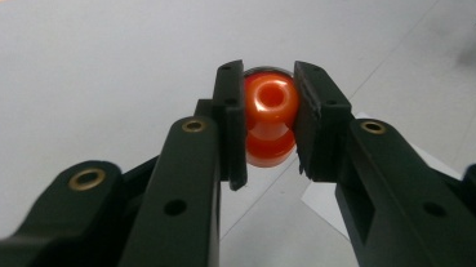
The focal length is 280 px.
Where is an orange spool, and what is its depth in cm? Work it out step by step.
Position in the image: (270, 90)
Edges: (272, 72), (272, 165)
Apparent span = 165 - 72 = 93 px
Actual span: about 3.5 cm
Distance = focal length * actual span / apparent span = 280 * 3.5 / 93 = 10.5 cm
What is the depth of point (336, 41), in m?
0.292
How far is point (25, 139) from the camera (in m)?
0.179
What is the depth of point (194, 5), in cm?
29.5
